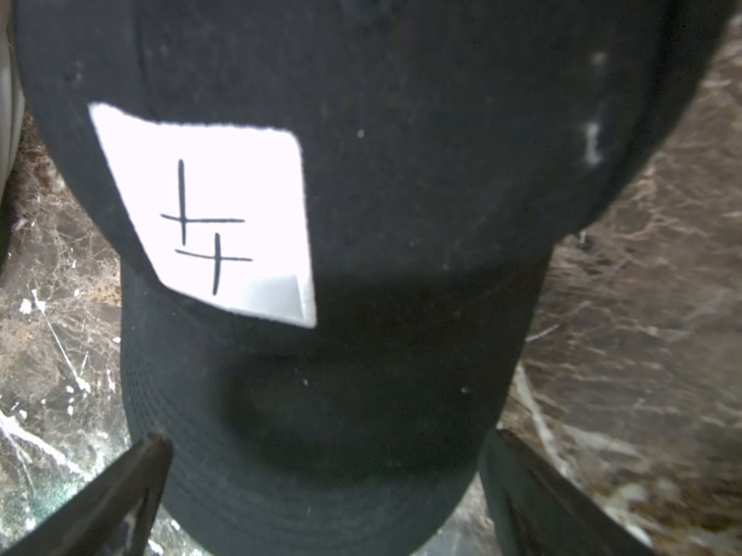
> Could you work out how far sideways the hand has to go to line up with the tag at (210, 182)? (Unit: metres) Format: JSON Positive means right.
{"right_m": -0.025}
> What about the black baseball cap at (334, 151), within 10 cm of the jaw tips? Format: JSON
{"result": true}
